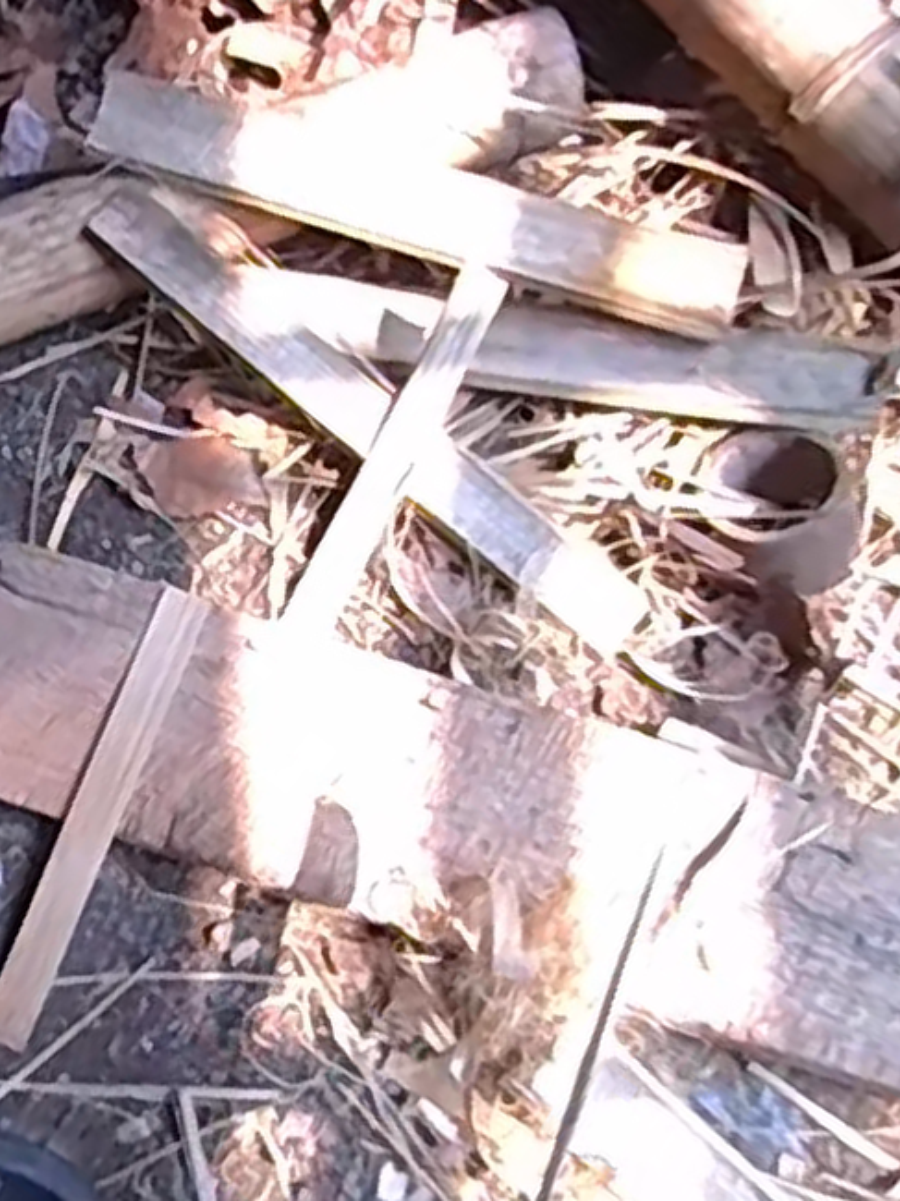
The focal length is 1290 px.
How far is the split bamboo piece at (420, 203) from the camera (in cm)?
67.6
